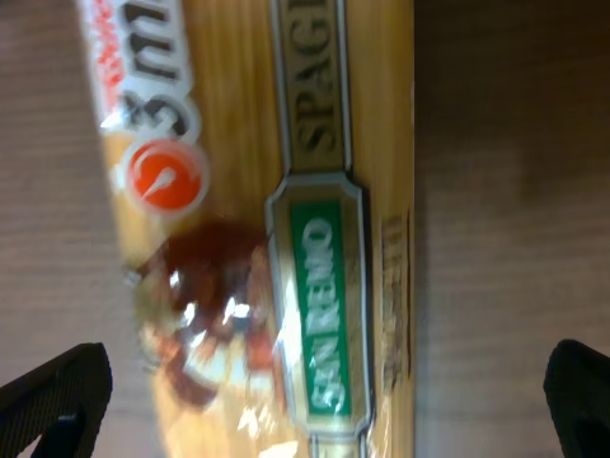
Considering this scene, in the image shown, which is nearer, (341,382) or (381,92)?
(381,92)

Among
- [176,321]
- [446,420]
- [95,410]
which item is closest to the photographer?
[95,410]

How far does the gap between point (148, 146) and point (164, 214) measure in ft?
0.055

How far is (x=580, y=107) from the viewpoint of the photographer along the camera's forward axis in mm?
116

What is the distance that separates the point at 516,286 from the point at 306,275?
0.245 feet

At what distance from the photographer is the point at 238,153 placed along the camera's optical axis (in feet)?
0.327

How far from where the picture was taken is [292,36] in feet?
0.301

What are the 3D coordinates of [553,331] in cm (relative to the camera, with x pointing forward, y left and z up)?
(13.5, -8.5, -3.5)

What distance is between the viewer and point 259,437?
0.408 feet

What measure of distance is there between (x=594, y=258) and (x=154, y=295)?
13.5 cm

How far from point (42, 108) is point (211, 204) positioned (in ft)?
0.275

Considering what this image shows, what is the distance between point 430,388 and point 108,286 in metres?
0.125

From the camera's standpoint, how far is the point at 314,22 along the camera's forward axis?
0.298 feet

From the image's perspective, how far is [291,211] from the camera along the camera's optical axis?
0.104 metres

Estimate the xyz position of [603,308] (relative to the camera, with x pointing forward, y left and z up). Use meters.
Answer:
(0.130, -0.099, -0.026)

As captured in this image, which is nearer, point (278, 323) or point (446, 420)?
point (278, 323)

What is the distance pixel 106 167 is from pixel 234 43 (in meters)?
0.078

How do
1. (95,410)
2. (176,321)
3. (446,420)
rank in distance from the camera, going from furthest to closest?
(446,420) > (176,321) > (95,410)

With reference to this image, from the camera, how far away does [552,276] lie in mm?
130

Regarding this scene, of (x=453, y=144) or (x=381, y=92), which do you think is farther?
(x=453, y=144)

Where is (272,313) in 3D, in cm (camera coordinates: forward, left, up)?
(11.2, 0.9, -2.3)

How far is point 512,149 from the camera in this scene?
12.2cm

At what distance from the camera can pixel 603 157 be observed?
0.118 meters
